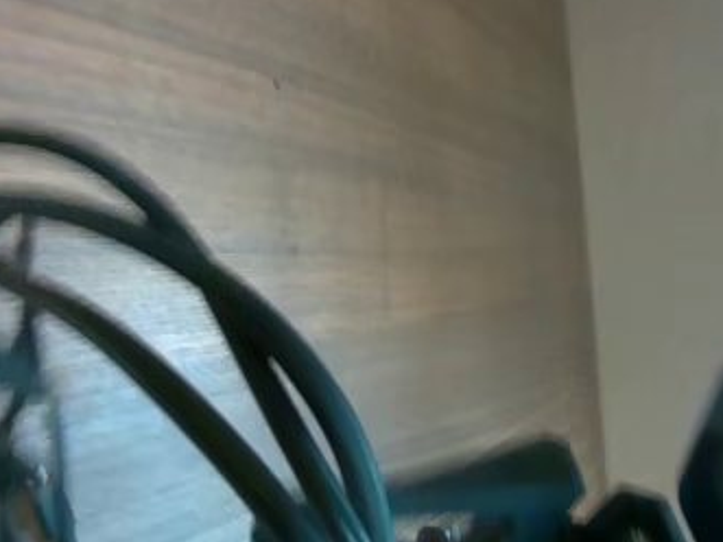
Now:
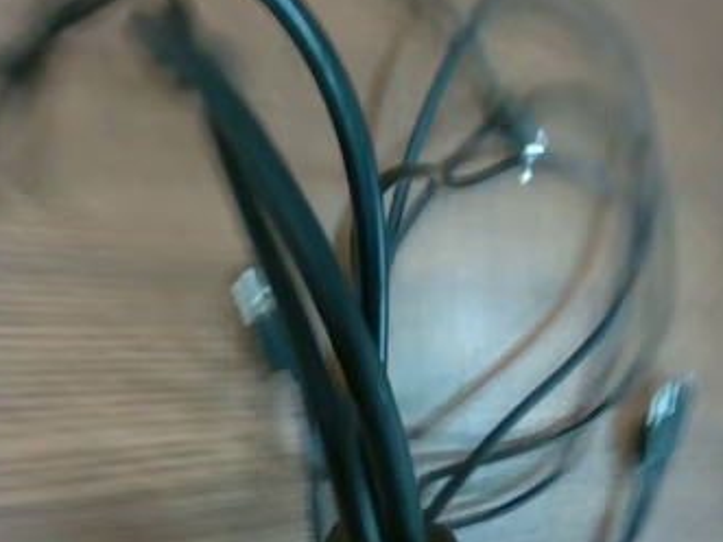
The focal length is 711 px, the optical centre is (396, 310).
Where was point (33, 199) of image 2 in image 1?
out of view
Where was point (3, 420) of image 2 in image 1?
out of view
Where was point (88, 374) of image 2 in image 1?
out of view
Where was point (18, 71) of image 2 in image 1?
out of view
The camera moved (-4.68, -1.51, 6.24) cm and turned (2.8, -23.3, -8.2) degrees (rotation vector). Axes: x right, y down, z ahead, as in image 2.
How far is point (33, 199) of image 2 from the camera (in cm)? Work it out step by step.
Same point in image 1: out of view, so can't triangulate
Depth by eye ≈ 16.7 cm
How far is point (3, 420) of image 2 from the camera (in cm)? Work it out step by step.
Same point in image 1: out of view, so can't triangulate
Depth by eye ≈ 16.3 cm
